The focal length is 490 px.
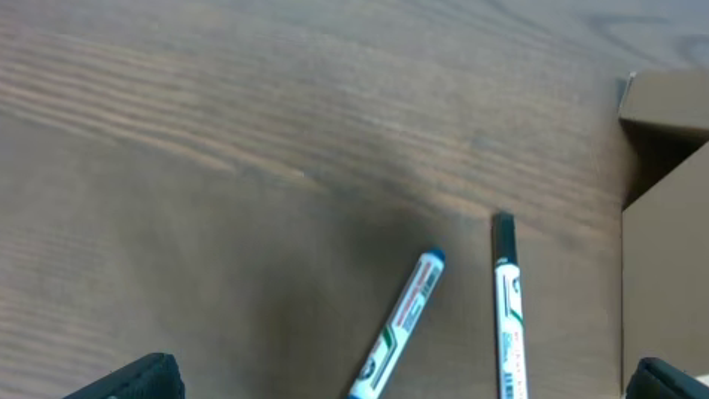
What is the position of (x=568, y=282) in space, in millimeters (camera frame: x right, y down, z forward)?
(143, 55, 311)

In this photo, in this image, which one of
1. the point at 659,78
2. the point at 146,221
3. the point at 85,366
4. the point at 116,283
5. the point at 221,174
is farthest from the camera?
the point at 659,78

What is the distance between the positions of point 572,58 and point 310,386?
1.158 feet

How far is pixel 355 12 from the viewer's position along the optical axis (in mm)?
417

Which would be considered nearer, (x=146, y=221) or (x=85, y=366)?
(x=85, y=366)

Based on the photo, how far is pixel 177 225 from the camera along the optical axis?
12.02 inches

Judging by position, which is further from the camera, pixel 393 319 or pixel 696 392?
pixel 393 319

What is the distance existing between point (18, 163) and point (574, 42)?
0.440 m

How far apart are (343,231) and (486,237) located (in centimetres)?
9.7

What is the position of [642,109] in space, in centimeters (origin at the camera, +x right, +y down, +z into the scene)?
(22.4, -7.0, 35.6)

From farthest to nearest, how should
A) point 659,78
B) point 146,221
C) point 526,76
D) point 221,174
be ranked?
point 526,76, point 659,78, point 221,174, point 146,221

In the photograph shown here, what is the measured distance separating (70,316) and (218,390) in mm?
90

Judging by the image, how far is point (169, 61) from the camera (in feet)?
1.207

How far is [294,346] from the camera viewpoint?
0.275 meters

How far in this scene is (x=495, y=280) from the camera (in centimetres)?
29.7

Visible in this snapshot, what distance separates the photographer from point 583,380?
0.916 ft

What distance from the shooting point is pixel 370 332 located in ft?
0.928

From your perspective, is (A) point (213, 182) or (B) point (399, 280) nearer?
(B) point (399, 280)

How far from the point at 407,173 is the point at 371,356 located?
133 mm

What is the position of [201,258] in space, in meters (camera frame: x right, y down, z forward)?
(-0.090, 0.035, 0.296)

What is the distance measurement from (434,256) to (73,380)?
0.204m

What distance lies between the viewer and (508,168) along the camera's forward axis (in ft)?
1.155

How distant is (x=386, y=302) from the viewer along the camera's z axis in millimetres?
292
